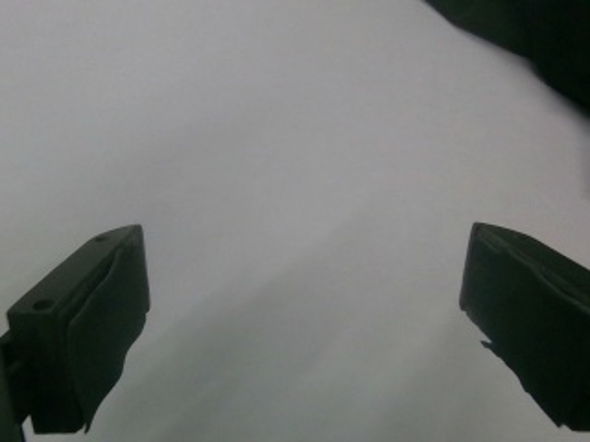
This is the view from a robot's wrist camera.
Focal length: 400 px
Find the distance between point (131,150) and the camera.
6.4 inches
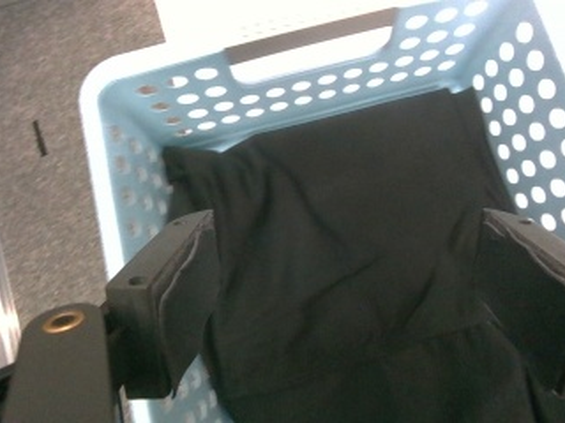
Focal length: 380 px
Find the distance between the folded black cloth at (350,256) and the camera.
8.7 inches
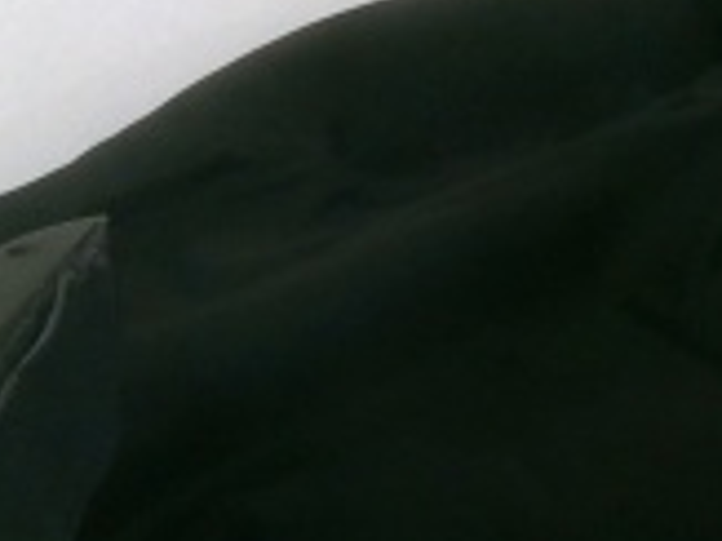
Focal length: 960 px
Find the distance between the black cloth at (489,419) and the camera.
6.4 inches
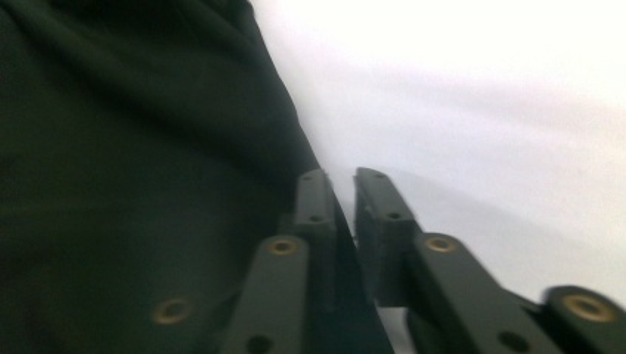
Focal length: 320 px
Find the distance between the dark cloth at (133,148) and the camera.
7.7 inches
